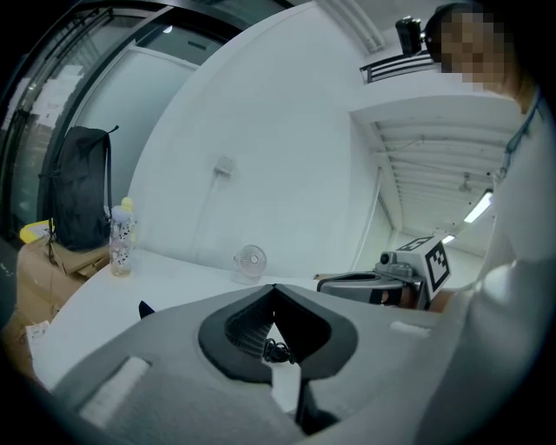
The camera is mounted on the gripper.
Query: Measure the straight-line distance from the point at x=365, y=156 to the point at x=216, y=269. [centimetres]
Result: 195.0 centimetres
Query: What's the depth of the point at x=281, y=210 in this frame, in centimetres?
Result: 82.2 centimetres
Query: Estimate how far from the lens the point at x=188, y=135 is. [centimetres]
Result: 47.1 centimetres
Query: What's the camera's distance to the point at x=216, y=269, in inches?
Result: 23.5 inches
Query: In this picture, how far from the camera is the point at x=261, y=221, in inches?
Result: 30.0 inches
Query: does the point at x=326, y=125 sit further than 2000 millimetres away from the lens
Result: no
